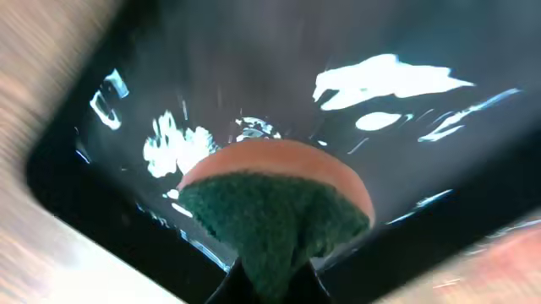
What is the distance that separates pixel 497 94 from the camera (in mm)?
131

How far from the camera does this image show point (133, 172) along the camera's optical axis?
6.74 inches

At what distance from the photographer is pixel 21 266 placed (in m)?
0.23

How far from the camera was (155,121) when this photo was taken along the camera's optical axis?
0.15 m

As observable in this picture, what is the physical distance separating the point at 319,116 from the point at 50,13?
0.489ft

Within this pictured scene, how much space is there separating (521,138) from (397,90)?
0.07m

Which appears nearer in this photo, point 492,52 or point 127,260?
point 492,52

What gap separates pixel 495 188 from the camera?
0.14m

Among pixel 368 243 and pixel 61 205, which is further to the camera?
pixel 368 243

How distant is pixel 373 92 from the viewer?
0.450 feet

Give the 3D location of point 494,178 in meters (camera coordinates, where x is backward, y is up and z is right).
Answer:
(-0.143, -0.014, 0.118)

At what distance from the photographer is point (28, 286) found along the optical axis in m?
0.24

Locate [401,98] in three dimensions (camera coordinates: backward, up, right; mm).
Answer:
(-137, 27, 65)

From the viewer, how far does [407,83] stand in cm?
13.3

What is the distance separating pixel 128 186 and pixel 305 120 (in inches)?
4.71

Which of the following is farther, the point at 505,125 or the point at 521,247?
the point at 521,247

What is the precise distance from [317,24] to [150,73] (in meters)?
0.09
